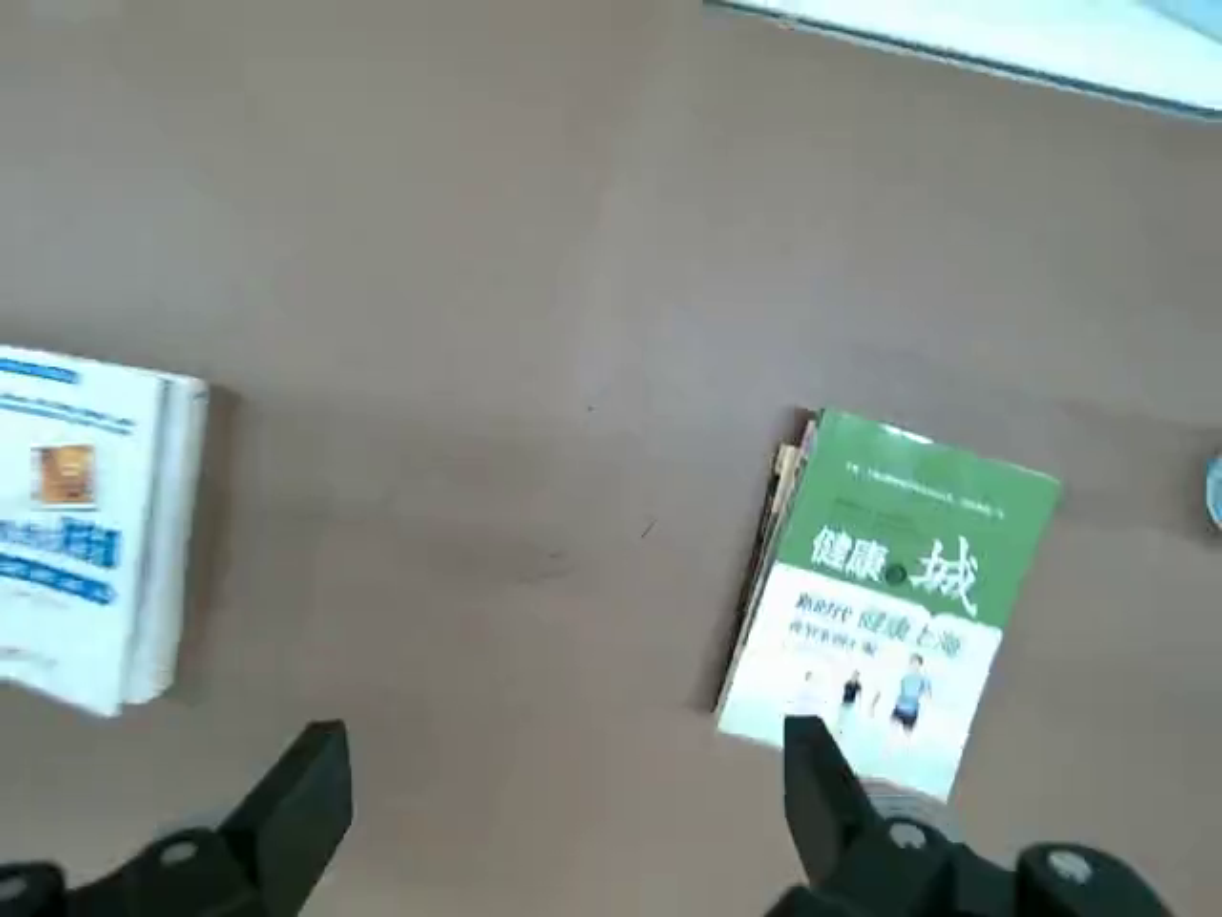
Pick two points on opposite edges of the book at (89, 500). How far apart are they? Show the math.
True size: about 24.1 cm
Edge pixels: (68, 701), (105, 363)
Apparent size = sqrt((105 - 68)^2 + (701 - 363)^2) = 340 px
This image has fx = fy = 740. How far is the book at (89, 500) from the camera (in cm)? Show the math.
Distance = focal length * true size / apparent size = 740 * 24.1 / 340 = 52.5 cm
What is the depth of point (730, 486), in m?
0.550
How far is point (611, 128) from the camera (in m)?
0.529
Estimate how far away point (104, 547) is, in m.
0.515
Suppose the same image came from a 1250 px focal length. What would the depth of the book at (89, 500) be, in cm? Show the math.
Distance = focal length * true size / apparent size = 1250 * 24.1 / 340 = 88.6 cm
